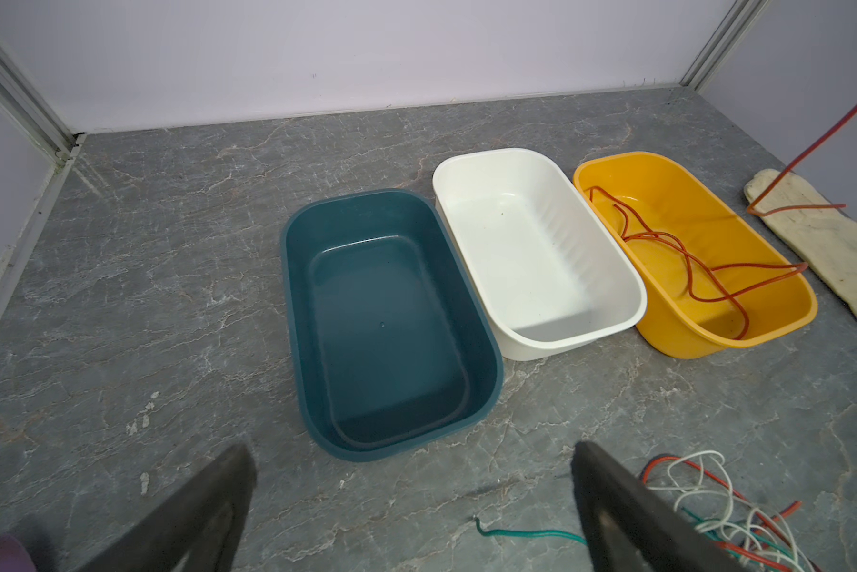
Which is farther from the fingertips of the gripper in this image, the white tray located at (560, 287) or the dark blue tray located at (395, 350)? white tray
Which way — left or right — should the gripper slide to avoid the yellow bin located at (690, 328)? left
